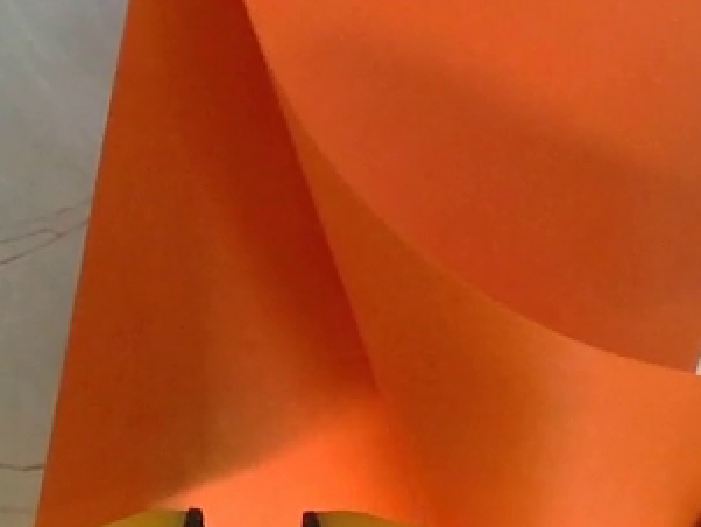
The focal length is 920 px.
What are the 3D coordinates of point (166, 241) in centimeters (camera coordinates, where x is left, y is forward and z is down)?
(1.7, 8.4, -0.2)

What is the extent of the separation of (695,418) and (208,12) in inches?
2.56

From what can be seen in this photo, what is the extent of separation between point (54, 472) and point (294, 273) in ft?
0.100

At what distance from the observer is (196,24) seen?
0.077m

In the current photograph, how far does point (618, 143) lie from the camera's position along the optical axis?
0.386 feet

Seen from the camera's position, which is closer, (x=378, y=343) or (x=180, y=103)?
(x=180, y=103)

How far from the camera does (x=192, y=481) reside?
0.319ft

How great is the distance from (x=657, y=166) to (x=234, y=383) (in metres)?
0.065

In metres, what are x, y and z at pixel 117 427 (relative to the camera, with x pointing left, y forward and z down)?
(0.023, 0.089, 0.016)

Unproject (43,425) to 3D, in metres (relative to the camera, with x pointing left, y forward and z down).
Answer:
(0.029, 0.085, 0.015)

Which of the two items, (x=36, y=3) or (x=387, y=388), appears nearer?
(x=36, y=3)

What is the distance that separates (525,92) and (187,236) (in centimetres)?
4.3

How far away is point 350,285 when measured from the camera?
0.314 feet

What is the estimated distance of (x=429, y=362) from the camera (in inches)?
4.00

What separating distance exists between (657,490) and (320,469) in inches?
1.48

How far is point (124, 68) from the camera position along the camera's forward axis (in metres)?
0.076

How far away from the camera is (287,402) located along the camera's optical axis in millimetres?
100

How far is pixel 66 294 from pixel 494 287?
5.4 centimetres

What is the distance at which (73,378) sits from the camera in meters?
0.085

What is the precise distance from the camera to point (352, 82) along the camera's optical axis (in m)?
0.089
